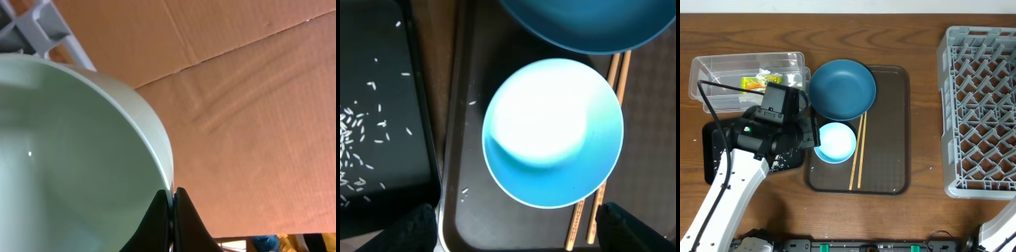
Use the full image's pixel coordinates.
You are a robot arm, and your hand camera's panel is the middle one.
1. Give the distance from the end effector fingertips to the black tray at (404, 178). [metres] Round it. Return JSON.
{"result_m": 0.17}
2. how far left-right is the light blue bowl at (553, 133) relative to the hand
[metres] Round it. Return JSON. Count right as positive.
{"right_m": 0.04}
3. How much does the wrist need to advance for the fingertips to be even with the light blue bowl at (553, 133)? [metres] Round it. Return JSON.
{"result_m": 0.16}
